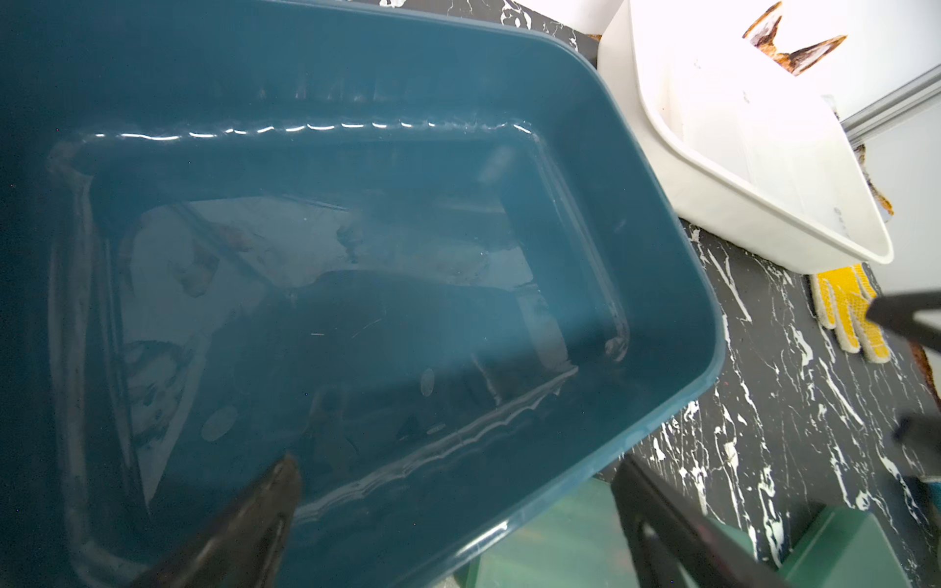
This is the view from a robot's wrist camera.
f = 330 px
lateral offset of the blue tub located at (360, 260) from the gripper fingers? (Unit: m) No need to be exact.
0.06 meters to the left or so.
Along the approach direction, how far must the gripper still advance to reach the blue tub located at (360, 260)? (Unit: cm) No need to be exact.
The blue tub located at (360, 260) is 12 centimeters ahead.
